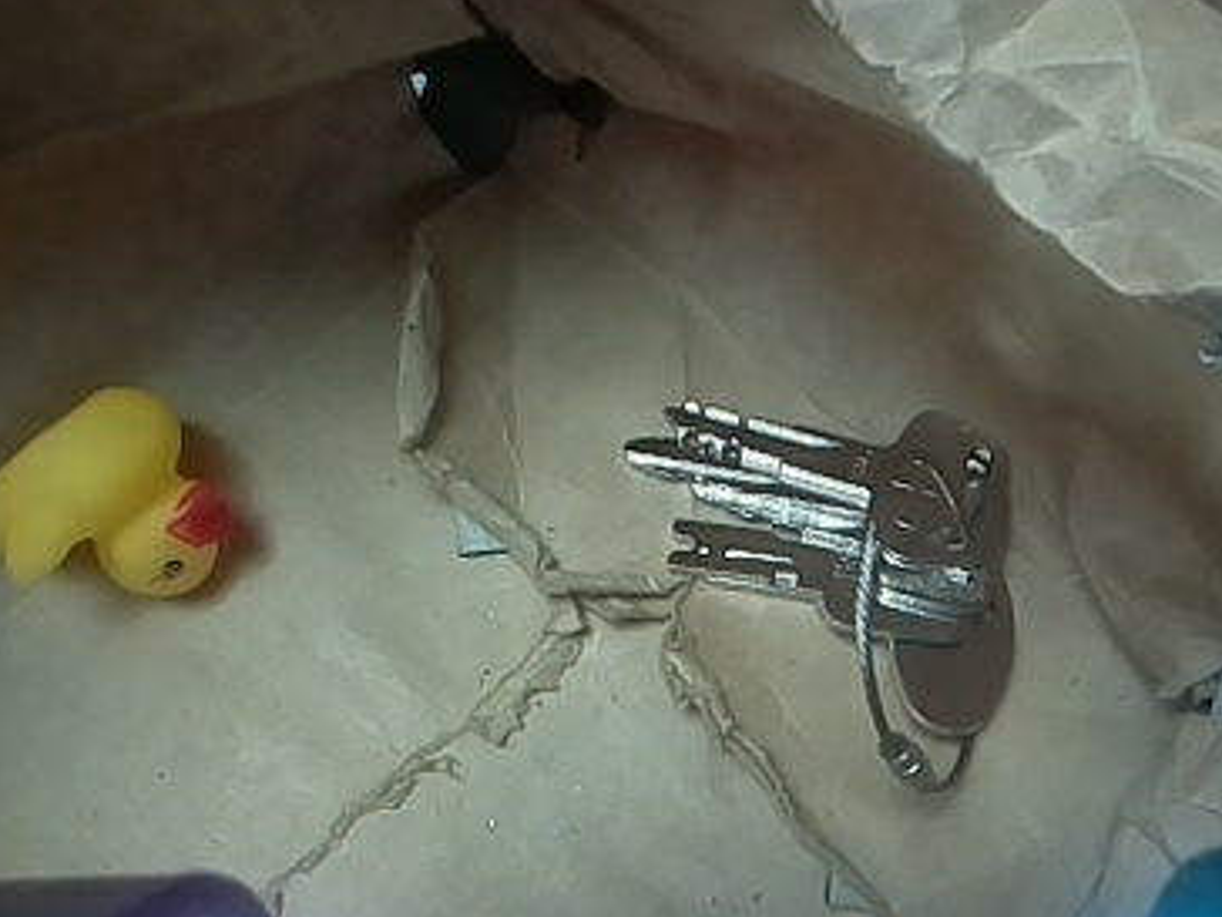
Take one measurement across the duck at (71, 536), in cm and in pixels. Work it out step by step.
Real size ≈ 2.7 cm
Edges: (10, 576), (180, 468)
Size in pixels = √((180 − 10)² + (576 − 468)²) = 201 px
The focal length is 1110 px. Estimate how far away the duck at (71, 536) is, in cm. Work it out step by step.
Depth = focal length × real size / size in pixels = 1110 × 2.7 / 201 = 14.9 cm
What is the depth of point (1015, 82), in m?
0.084
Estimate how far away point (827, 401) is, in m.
0.184
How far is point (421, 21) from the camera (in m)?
0.137
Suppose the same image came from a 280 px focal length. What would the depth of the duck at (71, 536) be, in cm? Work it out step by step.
Depth = focal length × real size / size in pixels = 280 × 2.7 / 201 = 3.8 cm
